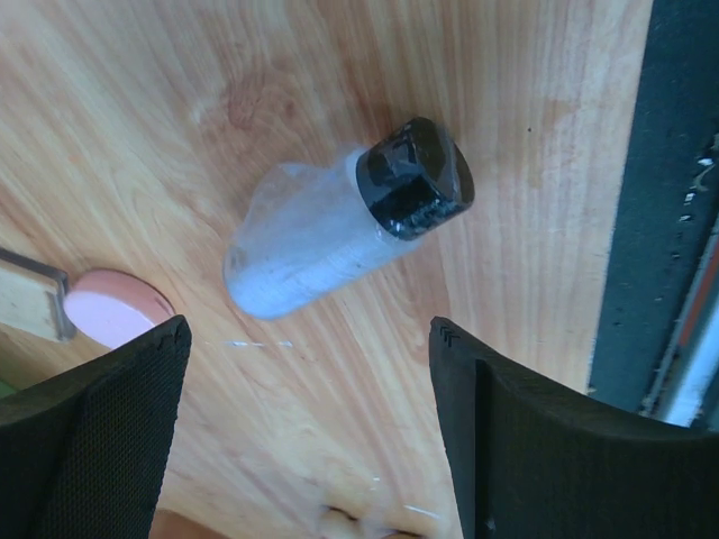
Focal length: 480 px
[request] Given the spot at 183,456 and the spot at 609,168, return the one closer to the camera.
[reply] The spot at 609,168.
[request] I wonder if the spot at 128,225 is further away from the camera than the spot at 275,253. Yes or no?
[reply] Yes.
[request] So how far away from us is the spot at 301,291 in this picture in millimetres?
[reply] 159mm.
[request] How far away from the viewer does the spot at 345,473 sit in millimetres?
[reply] 386mm.
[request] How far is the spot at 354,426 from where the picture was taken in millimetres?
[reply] 317mm.
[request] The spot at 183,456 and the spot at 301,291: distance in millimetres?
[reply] 359mm.
